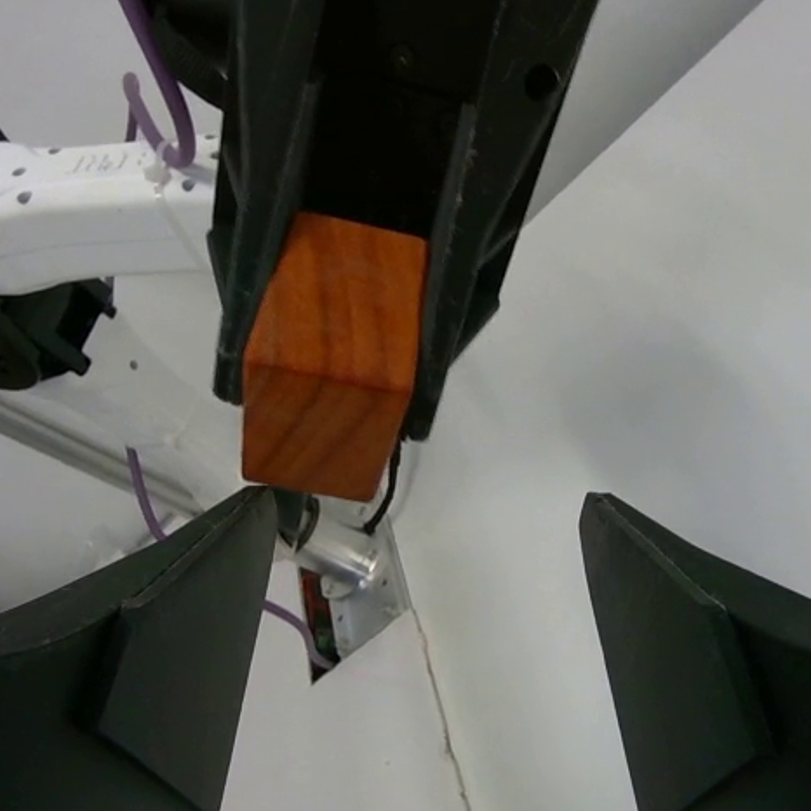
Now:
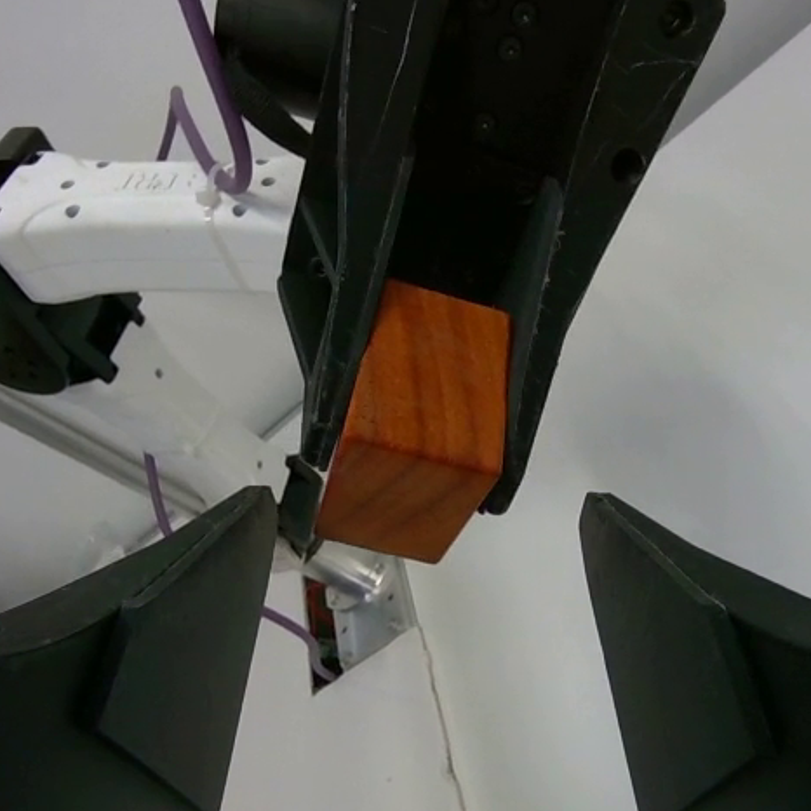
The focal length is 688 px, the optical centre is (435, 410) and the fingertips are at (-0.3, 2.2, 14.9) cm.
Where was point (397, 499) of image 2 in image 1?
[313, 429]
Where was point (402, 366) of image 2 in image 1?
[310, 292]
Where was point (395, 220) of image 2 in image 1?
[301, 148]
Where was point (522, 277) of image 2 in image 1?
[440, 203]
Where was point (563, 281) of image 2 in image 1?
[476, 200]
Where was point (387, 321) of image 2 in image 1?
[295, 250]
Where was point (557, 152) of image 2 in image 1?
[473, 77]
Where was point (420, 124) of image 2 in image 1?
[327, 54]
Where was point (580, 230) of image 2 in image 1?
[493, 148]
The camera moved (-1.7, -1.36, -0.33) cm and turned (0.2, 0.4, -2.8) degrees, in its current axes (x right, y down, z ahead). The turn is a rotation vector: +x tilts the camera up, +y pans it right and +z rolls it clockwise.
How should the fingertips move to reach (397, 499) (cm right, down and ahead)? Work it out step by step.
Match in image 1: (313, 429)
Lens distortion: small
With the camera's turn undone = (313, 429) rotated by (-0.2, -0.4, 2.8) degrees = (307, 425)
Shift in x = 307 − 397 = -90 px
Pixels from centre = 307 − 435 = -128 px
Depth = (focal length × move right − pixels from centre × move ahead) / shift = (688 × (-1.7) − (-128) × (-0.33)) / (-90) = (-1169.6 − 42.24) / (-90) = -1211.84 / (-90) = 13.5 cm
Right of the camera = (x − centre x) × depth / focal length = (397 − 435) × 13.5 / 688 = -0.7 cm
Down from the camera = (y − centre y) × depth / focal length = (499 − 410) × 13.5 / 688 = 1.7 cm
From the fingertips = (right, down, depth) − fingertips = (-0.7, 1.7, 13.5) − (-0.3, 2.2, 14.9) = (-0.4, -0.5, -1.4) cm
Between the fingers? maybe
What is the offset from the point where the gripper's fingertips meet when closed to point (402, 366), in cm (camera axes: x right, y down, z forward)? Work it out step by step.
Match in image 1: (310, 292)
Lens distortion: small
With the camera's turn undone = (310, 292) rotated by (-0.2, -0.4, 2.8) degrees = (311, 288)
Shift in x = 311 − 402 = -91 px
Pixels from centre = 311 − 435 = -124 px
Depth = (focal length × move right − pixels from centre × move ahead) / shift = (688 × (-1.7) − (-124) × (-0.33)) / (-91) = (-1169.6 − 40.92) / (-91) = -1210.52 / (-91) = 13.3 cm
Right of the camera = (x − centre x) × depth / focal length = (402 − 435) × 13.3 / 688 = -0.6 cm
Down from the camera = (y − centre y) × depth / focal length = (366 − 410) × 13.3 / 688 = -0.9 cm
From the fingertips = (right, down, depth) − fingertips = (-0.6, -0.9, 13.3) − (-0.3, 2.2, 14.9) = (-0.3, -3.1, -1.6) cm
Between the fingers? no
